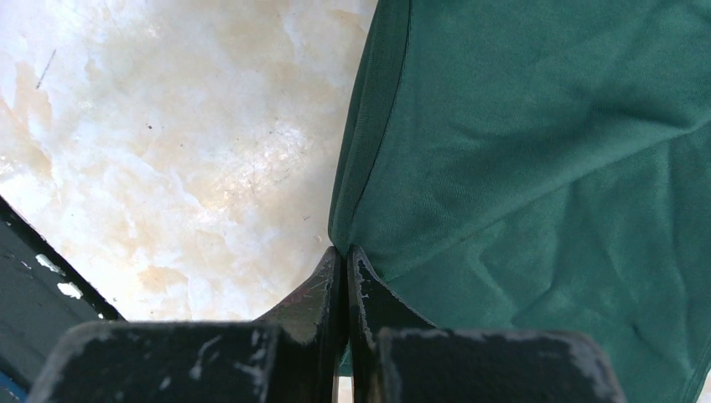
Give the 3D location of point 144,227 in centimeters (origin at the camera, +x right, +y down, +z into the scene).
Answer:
(-10.4, 1.2, 17.6)

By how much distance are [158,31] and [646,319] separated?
28.0 centimetres

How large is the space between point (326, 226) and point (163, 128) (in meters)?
0.09

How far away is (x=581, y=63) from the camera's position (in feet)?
0.54

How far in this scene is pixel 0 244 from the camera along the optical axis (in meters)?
0.17

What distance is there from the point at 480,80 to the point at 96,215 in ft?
0.63

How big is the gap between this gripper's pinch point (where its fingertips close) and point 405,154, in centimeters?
5.5

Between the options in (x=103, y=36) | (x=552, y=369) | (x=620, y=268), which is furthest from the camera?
(x=620, y=268)

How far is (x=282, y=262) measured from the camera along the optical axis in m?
0.18

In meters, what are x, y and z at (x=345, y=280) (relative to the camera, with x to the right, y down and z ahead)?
(-0.003, 0.025, 0.116)

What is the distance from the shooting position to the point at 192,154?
0.558 feet

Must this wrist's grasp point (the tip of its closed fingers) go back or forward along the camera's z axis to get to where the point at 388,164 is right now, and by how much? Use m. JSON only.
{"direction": "forward", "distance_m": 0.020}

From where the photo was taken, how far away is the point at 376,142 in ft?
0.55

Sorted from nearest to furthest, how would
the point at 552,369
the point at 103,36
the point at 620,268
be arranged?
the point at 552,369 → the point at 103,36 → the point at 620,268

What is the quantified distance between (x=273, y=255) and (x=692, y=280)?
0.22m

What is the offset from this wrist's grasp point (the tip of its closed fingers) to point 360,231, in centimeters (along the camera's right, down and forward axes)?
(0.6, -0.8, 2.4)

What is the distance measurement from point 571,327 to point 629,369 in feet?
0.15

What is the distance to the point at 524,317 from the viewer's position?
0.19 metres

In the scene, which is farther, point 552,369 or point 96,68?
point 96,68

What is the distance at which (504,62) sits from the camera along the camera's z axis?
16.4cm

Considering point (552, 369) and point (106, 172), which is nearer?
point (552, 369)

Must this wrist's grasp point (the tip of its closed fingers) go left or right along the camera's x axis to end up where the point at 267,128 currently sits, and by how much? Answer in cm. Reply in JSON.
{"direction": "left", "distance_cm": 3.7}

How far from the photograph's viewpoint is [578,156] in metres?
0.17

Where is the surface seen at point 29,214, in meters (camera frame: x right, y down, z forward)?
(-0.157, 0.005, 0.173)

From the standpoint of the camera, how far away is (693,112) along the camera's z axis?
16.7 cm

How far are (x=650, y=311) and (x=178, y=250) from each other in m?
0.25

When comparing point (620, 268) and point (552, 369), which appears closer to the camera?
point (552, 369)
